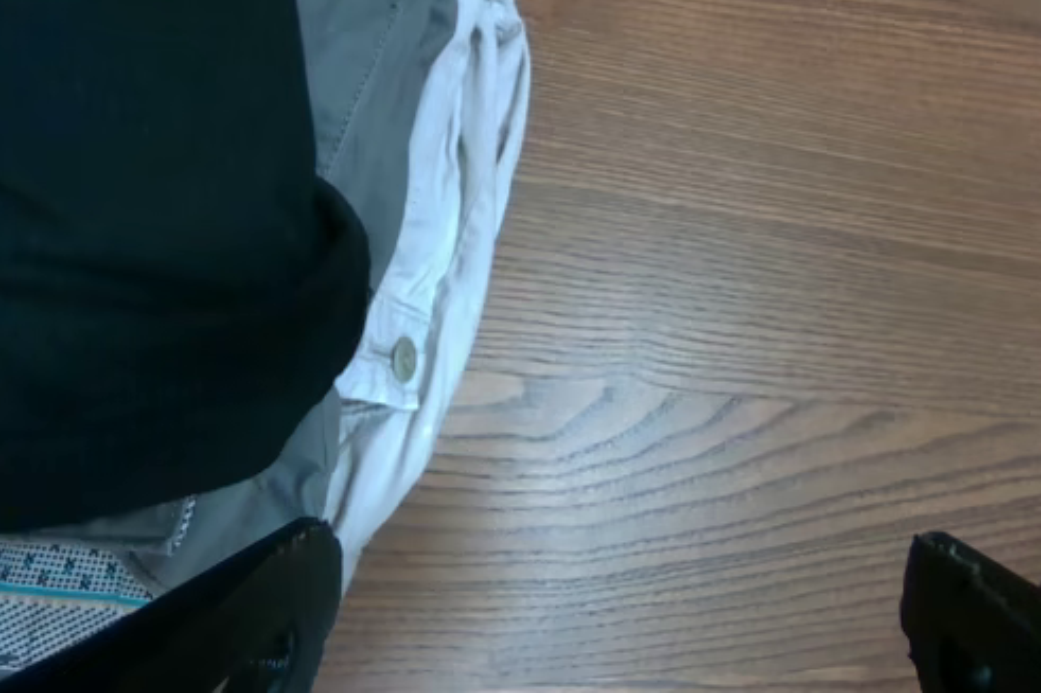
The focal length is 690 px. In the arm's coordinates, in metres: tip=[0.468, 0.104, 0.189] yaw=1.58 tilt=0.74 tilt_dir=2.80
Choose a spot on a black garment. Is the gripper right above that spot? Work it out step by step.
Black garment: at (160, 255)
Where the gripper would land: (475, 502)
Offset right in the picture ~ -0.087 m
Offset up in the picture ~ 0.060 m
Picture right, in the arm's axes = (cos(yaw), sin(yaw)) = (cos(1.58), sin(1.58)) = (-0.009, 1.000)
Picture up, in the arm's axes = (-sin(yaw), cos(yaw)) = (-1.000, -0.009)
Move = offset right * picture right + offset up * picture up = -0.087 * (-0.009, 1.000) + 0.060 * (-1.000, -0.009) = (-0.059, -0.088) m
New position = tip + move = (0.468, 0.104) + (-0.059, -0.088) = (0.409, 0.016) m
Distance to move = sqrt((-0.059)**2 + (-0.088)**2) = 0.106 m
Lined up (within 0.02 m)? 0.106 >= 0.02, so no
